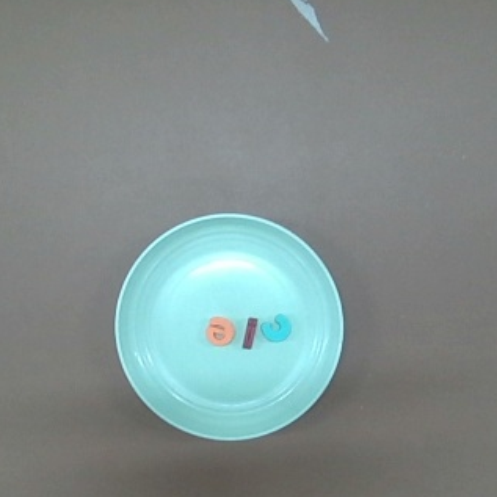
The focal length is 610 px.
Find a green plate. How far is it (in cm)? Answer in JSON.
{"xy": [231, 267], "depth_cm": 53.9}
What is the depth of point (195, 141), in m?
0.532
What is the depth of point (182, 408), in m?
0.542
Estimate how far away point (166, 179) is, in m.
0.536
